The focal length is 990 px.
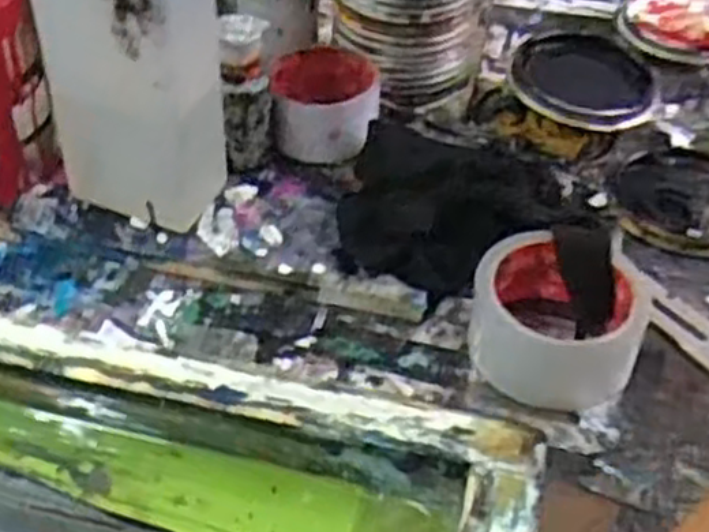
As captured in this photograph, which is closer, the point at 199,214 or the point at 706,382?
the point at 706,382

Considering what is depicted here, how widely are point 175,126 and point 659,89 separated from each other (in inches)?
15.38

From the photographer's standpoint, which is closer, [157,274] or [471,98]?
[157,274]

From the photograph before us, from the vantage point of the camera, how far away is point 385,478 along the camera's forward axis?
1.655ft

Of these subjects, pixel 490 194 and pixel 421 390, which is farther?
pixel 490 194

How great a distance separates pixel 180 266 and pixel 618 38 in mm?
424

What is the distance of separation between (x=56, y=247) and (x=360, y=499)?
0.888ft

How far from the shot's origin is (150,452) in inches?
20.92

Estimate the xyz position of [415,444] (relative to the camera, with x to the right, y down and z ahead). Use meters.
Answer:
(0.029, 0.086, 0.497)

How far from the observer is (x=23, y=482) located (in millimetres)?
518

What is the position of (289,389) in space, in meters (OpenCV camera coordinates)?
(-0.034, 0.063, 0.516)

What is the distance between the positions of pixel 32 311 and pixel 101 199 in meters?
0.089

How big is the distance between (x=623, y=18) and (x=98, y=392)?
0.560 meters

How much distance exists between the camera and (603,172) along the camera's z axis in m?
0.713

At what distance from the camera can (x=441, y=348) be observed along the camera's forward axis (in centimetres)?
60.6

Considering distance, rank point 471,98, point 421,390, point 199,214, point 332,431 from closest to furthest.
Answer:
point 332,431, point 421,390, point 199,214, point 471,98

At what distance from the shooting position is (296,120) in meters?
0.684

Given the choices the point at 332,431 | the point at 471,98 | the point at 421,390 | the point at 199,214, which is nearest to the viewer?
the point at 332,431

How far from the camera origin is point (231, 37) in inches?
24.60

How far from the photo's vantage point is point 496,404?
57.5cm

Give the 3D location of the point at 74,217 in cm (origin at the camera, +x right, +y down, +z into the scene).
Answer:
(-18.8, -3.2, 65.2)

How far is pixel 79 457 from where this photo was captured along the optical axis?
52.8 centimetres

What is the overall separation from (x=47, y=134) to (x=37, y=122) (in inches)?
0.46
